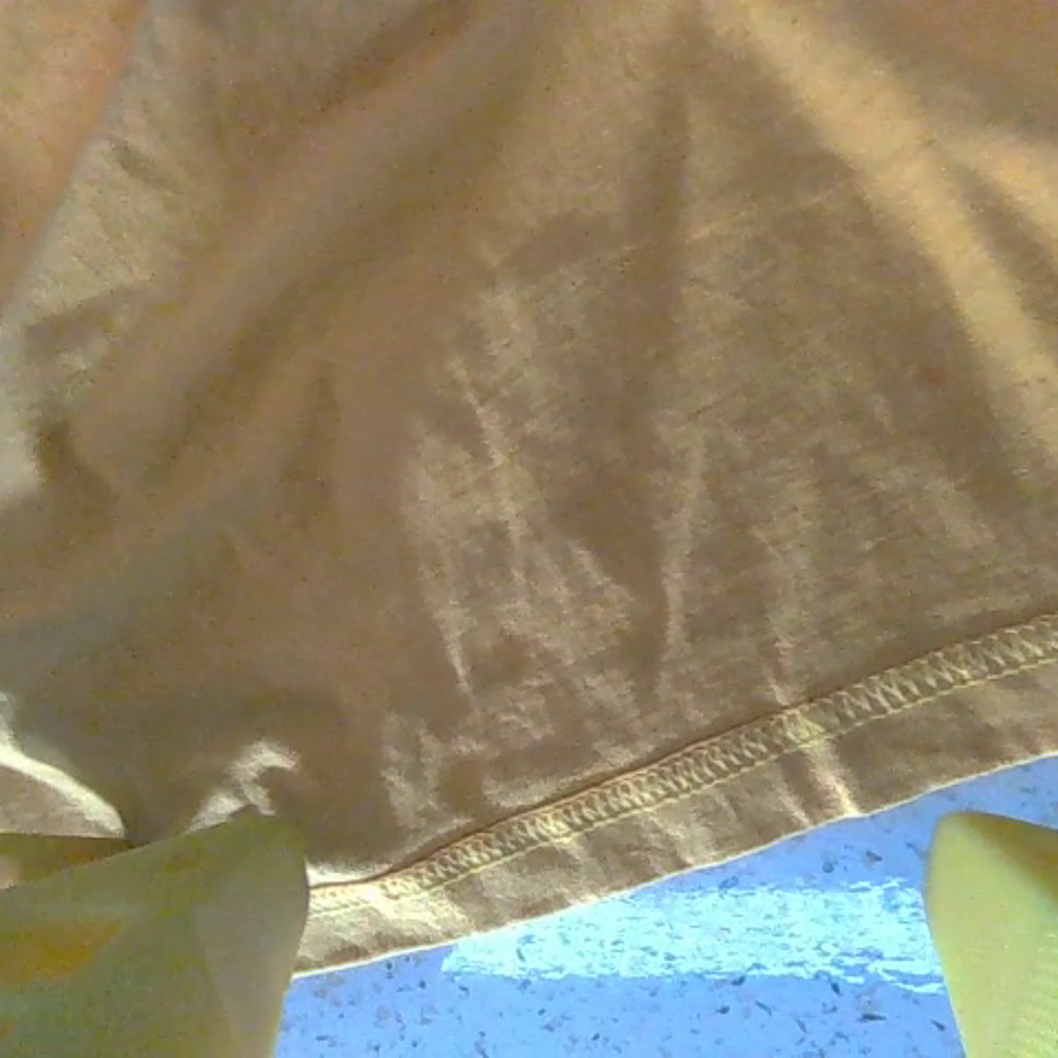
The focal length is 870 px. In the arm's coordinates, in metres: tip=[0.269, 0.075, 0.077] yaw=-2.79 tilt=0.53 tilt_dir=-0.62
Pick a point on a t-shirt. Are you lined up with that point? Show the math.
T-shirt: at (560, 452)
Going straight down, the gripper lands at: (726, 719)
Offset right in the picture: about -0.031 m
Offset up in the picture: about 0.049 m
Picture right, in the arm's axes = (cos(yaw), sin(yaw)) = (cos(-2.79), sin(-2.79)) = (-0.939, -0.344)
Picture up, in the arm's axes = (-sin(yaw), cos(yaw)) = (0.344, -0.939)
Move = offset right * picture right + offset up * picture up = -0.031 * (-0.939, -0.344) + 0.049 * (0.344, -0.939) = (0.046, -0.035) m
New position = tip + move = (0.269, 0.075) + (0.046, -0.035) = (0.315, 0.040) m
Length of the move = sqrt(0.046^2 + (-0.035)^2) = 0.058 m
Lined up (within 0.02 m)? 0.058 >= 0.02, so no
